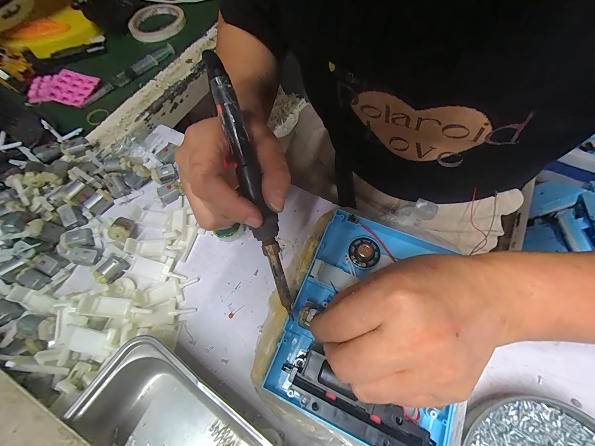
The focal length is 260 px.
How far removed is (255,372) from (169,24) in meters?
0.568

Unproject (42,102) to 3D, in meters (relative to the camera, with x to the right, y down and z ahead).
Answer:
(-0.383, -0.181, 0.386)

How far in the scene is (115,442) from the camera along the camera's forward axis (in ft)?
0.680

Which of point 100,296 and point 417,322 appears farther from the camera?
point 100,296

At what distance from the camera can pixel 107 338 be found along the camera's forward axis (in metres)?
0.212

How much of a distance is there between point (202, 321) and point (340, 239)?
0.156 m

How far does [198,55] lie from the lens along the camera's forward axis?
0.398 meters

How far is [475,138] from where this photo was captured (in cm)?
18.8

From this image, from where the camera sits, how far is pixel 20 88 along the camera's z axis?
1.207 ft

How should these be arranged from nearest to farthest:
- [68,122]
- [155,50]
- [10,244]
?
1. [10,244]
2. [68,122]
3. [155,50]

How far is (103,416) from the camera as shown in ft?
0.674

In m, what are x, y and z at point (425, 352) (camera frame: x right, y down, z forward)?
(0.063, 0.064, 0.126)

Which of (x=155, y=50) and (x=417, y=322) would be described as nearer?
(x=417, y=322)

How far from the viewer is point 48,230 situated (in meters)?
0.265

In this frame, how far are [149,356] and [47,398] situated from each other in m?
0.096

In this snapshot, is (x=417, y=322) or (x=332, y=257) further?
(x=332, y=257)

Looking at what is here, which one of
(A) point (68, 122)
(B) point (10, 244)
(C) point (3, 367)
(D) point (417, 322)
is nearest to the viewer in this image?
(D) point (417, 322)

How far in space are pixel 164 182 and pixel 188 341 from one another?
18.4 centimetres

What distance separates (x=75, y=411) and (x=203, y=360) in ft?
0.298

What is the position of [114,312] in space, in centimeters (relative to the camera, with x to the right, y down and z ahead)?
(-16.8, 8.2, 23.4)

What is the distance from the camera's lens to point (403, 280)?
139mm

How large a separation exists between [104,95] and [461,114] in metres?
0.468

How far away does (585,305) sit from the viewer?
152mm
